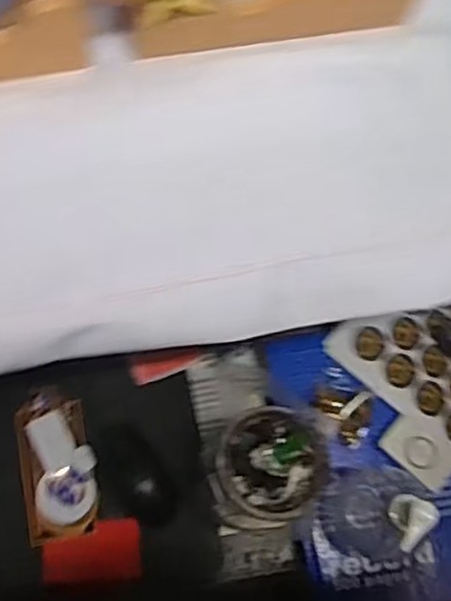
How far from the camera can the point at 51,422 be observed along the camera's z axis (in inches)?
29.53

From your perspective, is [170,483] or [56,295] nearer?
[56,295]

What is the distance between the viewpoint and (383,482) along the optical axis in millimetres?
738

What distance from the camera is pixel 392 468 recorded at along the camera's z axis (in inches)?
29.13

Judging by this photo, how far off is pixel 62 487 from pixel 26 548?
0.234 feet

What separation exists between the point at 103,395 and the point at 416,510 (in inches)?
13.53

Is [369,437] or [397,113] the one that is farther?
[369,437]

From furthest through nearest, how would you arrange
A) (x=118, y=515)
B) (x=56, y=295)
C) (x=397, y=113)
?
(x=118, y=515), (x=397, y=113), (x=56, y=295)

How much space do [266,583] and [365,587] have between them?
3.83 inches

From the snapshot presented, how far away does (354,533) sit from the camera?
0.715 m

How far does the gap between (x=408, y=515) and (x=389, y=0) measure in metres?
0.381

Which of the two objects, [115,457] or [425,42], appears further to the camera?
[115,457]

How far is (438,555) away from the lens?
727 millimetres

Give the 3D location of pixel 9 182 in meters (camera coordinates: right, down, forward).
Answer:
(-0.122, -0.066, 0.389)

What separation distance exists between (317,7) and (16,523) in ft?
1.842

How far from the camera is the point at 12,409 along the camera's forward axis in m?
0.744

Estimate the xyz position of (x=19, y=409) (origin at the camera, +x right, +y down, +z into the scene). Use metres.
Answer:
(-0.223, 0.119, 0.746)

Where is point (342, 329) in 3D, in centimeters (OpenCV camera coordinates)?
(12.2, 3.2, 77.7)

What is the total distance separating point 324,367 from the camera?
29.82 inches

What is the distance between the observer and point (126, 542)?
2.350 ft

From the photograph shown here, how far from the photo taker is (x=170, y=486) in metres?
0.739

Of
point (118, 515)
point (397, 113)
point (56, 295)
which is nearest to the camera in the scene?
point (56, 295)

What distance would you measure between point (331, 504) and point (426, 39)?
17.49 inches
